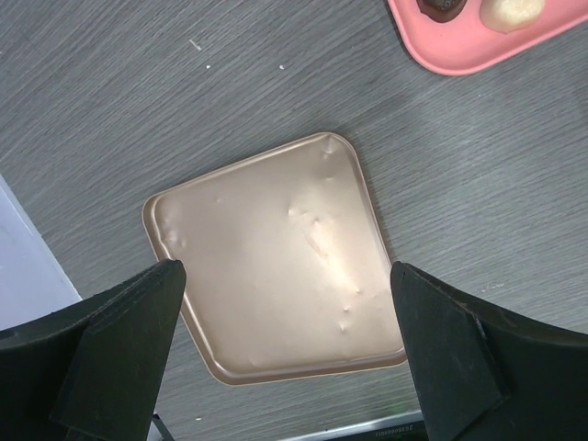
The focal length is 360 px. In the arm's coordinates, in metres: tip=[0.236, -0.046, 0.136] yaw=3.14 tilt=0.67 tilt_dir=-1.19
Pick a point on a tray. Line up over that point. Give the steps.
Tray: at (274, 236)
Where the gripper would land: (335, 205)
Offset right in the picture ≈ -0.048 m
Offset up in the picture ≈ -0.028 m
Picture right, in the arm's axes = (cos(yaw), sin(yaw)) = (cos(3.14), sin(3.14)) = (-1.000, 0.002)
Picture up, in the arm's axes = (-sin(yaw), cos(yaw)) = (-0.002, -1.000)
Move = offset right × picture right + offset up × picture up = -0.048 × (-1.000, 0.002) + (-0.028) × (-0.002, -1.000) = (0.048, 0.028) m
Goal = tip + move = (0.236, -0.046) + (0.048, 0.028) = (0.284, -0.018) m
Distance to move = √(0.048² + 0.028²) = 0.056 m
Lined up before moving (within 0.02 m)? 0.056 ≥ 0.02, so no
